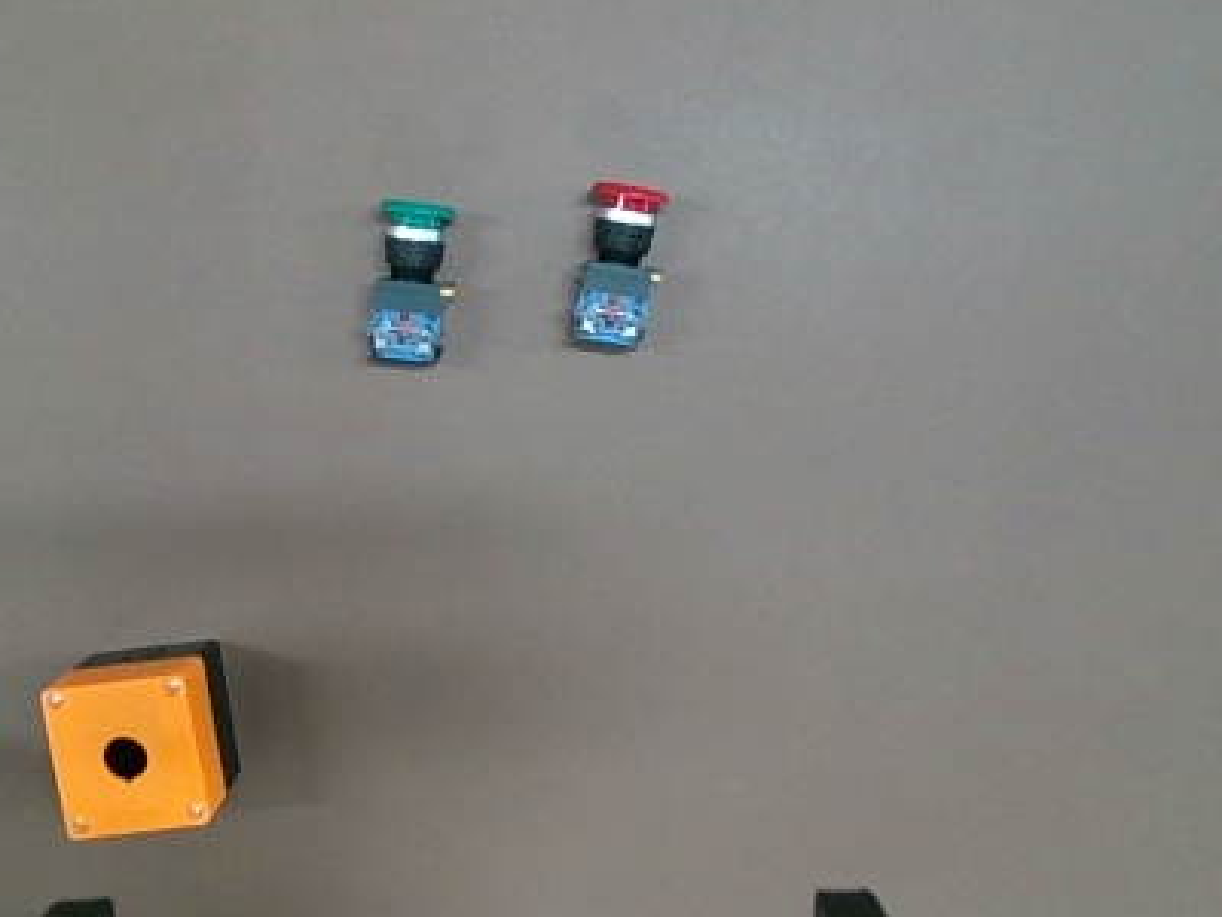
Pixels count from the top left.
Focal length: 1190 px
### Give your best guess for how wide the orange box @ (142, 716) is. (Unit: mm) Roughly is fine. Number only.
86

